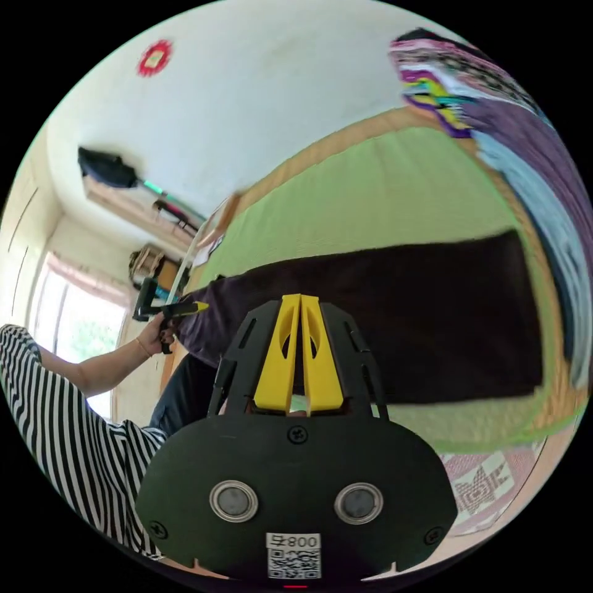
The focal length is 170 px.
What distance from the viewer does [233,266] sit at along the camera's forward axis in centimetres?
77.4

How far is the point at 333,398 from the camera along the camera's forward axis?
0.201 ft

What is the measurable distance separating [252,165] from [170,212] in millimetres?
1072

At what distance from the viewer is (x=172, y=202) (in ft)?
4.349

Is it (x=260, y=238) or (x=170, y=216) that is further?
(x=170, y=216)

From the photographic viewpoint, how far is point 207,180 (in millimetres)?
1084

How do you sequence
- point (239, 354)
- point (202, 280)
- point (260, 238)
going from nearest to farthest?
point (239, 354) → point (260, 238) → point (202, 280)

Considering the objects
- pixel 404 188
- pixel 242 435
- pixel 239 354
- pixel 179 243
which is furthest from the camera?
pixel 179 243

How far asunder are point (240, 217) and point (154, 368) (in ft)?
12.453

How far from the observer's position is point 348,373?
69mm

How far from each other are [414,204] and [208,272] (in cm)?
108.9

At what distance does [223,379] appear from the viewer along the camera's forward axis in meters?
0.066

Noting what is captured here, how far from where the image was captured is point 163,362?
2.959 metres

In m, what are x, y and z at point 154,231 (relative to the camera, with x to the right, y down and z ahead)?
(-2.167, -1.068, 1.946)

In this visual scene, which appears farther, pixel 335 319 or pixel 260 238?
pixel 260 238

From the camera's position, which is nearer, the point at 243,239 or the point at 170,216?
the point at 243,239

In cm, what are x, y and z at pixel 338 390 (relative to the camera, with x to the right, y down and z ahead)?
(1.7, 3.5, 6.4)

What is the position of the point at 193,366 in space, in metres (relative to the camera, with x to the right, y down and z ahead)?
(-0.441, 0.269, 0.624)

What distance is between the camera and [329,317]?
9.7 centimetres

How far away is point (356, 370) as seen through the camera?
0.230 feet

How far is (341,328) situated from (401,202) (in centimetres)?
37.0

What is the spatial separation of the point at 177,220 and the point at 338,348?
2058 mm

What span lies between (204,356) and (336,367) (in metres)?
0.567
